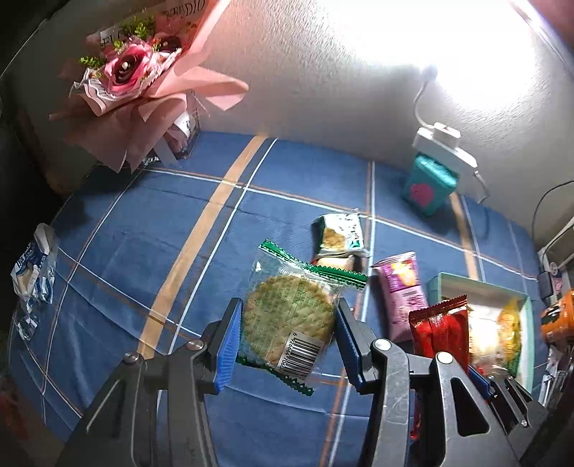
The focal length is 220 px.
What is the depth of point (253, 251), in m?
0.277
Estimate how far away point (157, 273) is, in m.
0.251
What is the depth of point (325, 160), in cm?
38.2
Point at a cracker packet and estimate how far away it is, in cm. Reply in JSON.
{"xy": [287, 318], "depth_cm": 10.8}
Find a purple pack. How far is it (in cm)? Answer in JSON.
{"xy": [397, 271], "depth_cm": 23.7}
